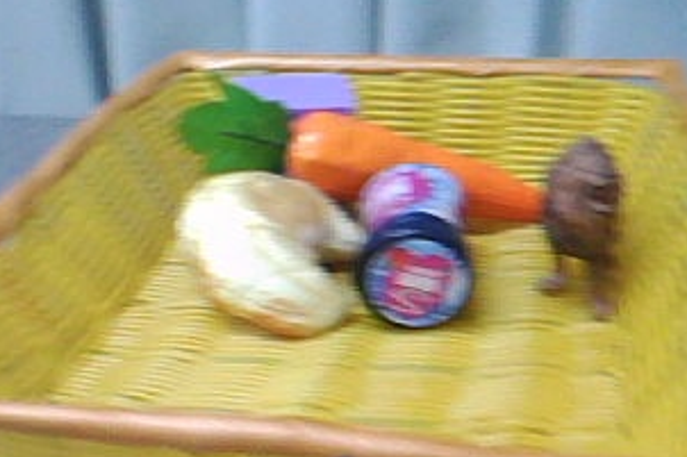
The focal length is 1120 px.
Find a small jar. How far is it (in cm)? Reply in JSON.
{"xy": [412, 269], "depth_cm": 45.5}
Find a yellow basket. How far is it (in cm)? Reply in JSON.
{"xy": [39, 371], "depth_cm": 43.0}
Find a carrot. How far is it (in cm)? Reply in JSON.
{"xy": [337, 153], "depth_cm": 52.1}
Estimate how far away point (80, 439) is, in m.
0.29
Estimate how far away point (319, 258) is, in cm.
51.6
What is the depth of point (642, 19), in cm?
71.1
